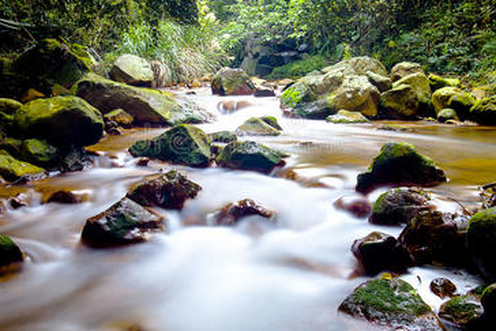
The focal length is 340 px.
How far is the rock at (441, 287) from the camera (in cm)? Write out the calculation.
Endpoints: (429, 287), (456, 287)
True size ≈ 15.8 cm
Apparent size = 456 − 429 = 27 px
Distance = focal length × true size / apparent size = 340 × 15.8 / 27 = 199.0 cm
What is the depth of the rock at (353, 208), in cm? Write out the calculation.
Endpoints: (336, 199), (370, 214)
True size ≈ 35.0 cm
Apparent size = √((370 − 336)² + (214 − 199)²) = 37 px
Distance = focal length × true size / apparent size = 340 × 35.0 / 37 = 321.6 cm
